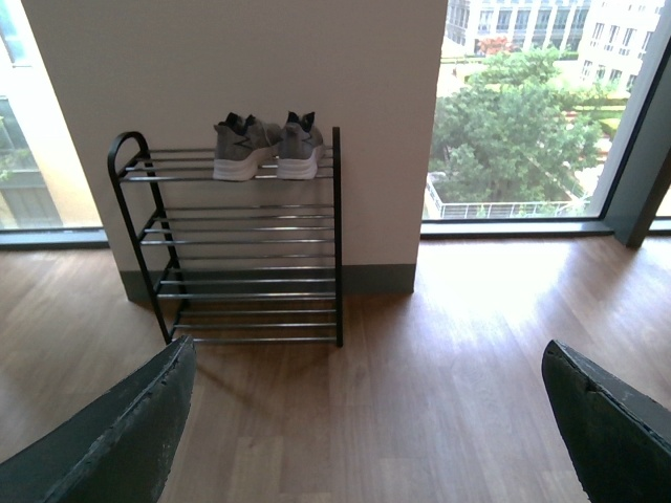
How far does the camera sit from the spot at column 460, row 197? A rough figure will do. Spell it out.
Six feet.
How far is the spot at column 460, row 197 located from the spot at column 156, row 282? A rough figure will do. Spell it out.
Four feet.
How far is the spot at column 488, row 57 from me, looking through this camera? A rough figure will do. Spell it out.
Five feet.
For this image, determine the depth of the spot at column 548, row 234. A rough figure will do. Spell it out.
Six feet.
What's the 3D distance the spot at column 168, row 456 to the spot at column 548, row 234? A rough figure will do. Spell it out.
Six feet.
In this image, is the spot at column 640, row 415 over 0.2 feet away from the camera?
Yes.
